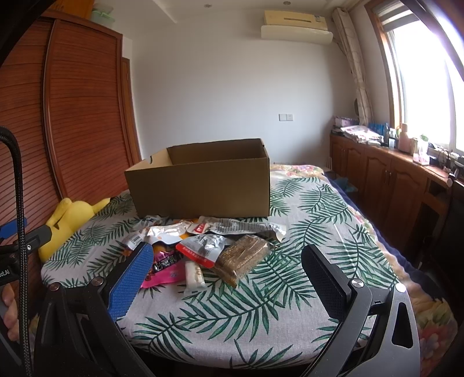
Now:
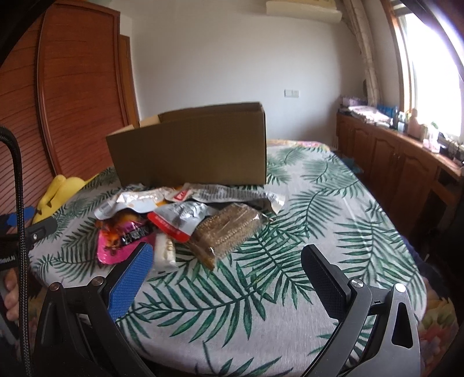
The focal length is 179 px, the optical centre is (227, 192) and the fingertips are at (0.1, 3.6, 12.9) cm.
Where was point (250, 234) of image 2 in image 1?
[261, 259]
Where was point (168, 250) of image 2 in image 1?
[198, 274]
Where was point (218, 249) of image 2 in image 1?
[238, 272]
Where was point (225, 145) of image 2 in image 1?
[236, 185]
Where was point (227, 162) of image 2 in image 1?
[237, 199]
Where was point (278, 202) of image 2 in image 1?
[281, 232]
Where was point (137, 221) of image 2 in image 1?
[166, 251]
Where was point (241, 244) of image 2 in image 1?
[254, 266]
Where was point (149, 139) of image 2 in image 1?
[166, 178]
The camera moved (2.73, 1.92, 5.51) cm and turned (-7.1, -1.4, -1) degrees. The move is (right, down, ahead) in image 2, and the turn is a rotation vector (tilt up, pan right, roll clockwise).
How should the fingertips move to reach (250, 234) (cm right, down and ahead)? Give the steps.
Match in image 1: (261, 259)
Lens distortion: too large to triangulate
Depth by eye ≈ 19.7 cm
Right of the camera ≈ 2.5 cm
Down from the camera ≈ 4.8 cm
Offset = (right, down, depth) − fingertips = (2.5, 4.8, 19.7) − (0.1, 3.6, 12.9) = (2.4, 1.2, 6.8) cm
Would the fingertips close on that exact spot? no
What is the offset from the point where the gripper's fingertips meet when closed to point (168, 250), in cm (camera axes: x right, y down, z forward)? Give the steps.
Match in image 1: (198, 274)
Lens distortion: small
Without the rotation = (198, 274) rotated by (7.1, 1.4, 1) degrees = (203, 248)
Disparity in x = 203 − 168 = 35 px
Pixels from centre = 203 − 227 = -24 px
Depth = (focal length × move right − pixels from centre × move ahead) ÷ disparity = (179 × 2.73 − (-24) × 5.51) ÷ 35 = (488.67 − (-132.24)) ÷ 35 = 620.91 ÷ 35 = 17.7 cm
Right of the camera ≈ -6.3 cm
Down from the camera ≈ 6.2 cm
Offset = (right, down, depth) − fingertips = (-6.3, 6.2, 17.7) − (0.1, 3.6, 12.9) = (-6.4, 2.6, 4.8) cm
Would the fingertips close on that exact spot? no
